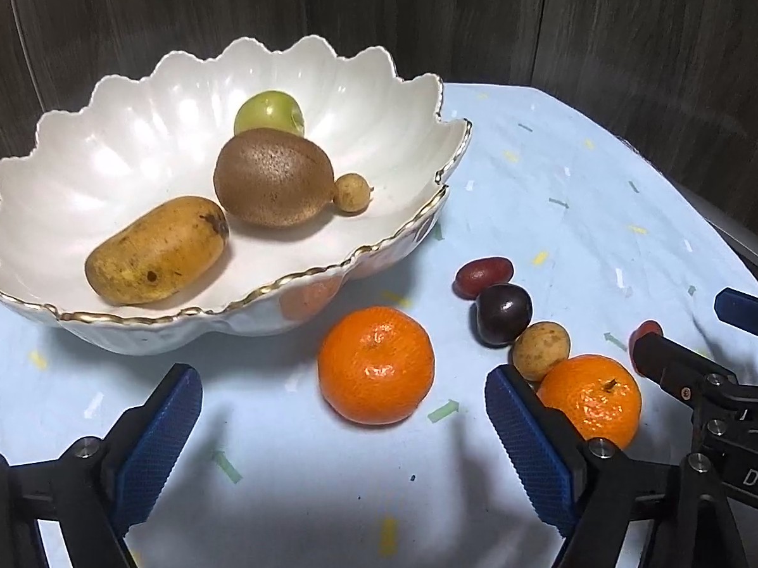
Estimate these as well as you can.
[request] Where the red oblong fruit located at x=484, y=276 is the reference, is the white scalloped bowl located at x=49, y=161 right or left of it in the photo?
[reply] Left
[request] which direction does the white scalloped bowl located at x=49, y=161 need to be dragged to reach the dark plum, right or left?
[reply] Right
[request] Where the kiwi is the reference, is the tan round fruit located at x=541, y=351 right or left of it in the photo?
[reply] Right
